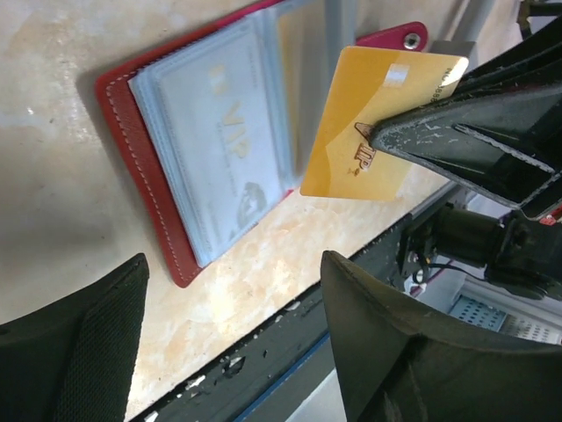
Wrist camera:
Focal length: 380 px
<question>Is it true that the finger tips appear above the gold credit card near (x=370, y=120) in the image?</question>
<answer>No.</answer>
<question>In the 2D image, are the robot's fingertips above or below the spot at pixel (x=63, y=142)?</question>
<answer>The robot's fingertips appear below the spot at pixel (x=63, y=142) in the 2D image.</answer>
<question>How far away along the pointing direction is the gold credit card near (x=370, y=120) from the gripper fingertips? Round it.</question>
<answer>About 7 centimetres along the axis.</answer>
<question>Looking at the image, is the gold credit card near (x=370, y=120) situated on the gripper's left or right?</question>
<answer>The gold credit card near (x=370, y=120)? right.</answer>
